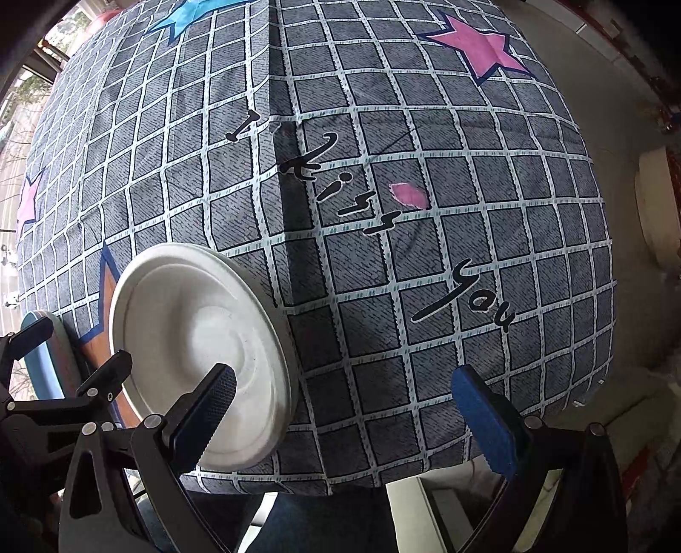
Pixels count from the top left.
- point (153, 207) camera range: 14.4 cm
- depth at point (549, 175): 14.1 cm
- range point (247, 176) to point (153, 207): 7.8 cm
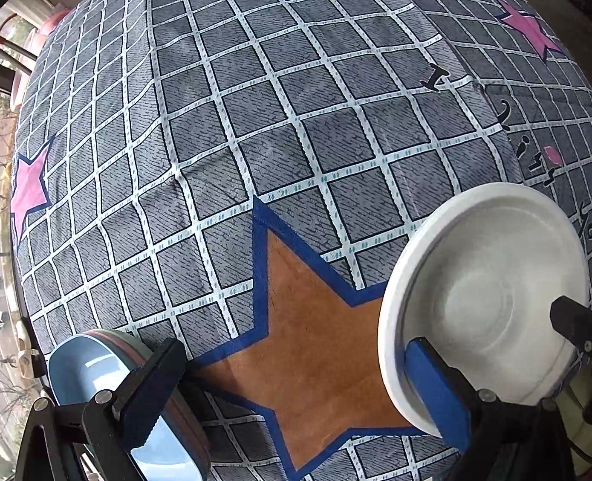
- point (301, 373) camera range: 13.6 cm
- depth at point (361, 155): 14.0 cm
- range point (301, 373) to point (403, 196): 11.6 cm
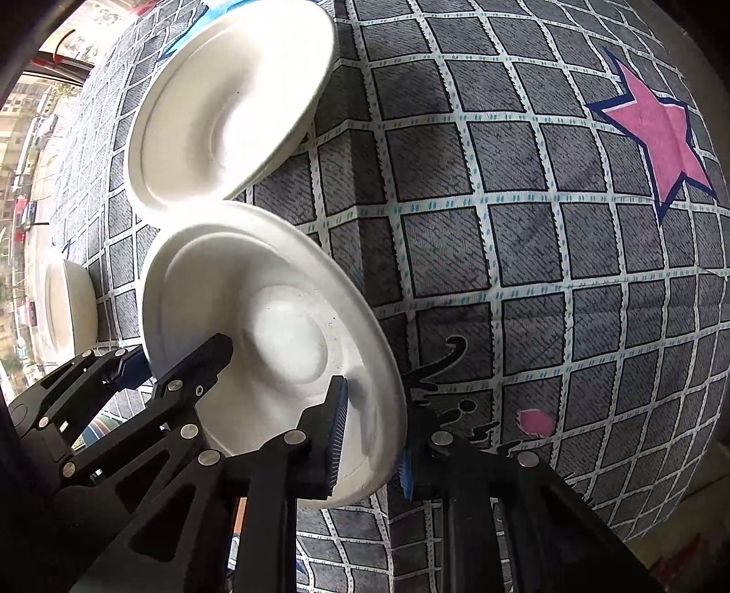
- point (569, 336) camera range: 13.5 cm
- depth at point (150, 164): 12.7 cm
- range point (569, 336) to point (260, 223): 16.9 cm
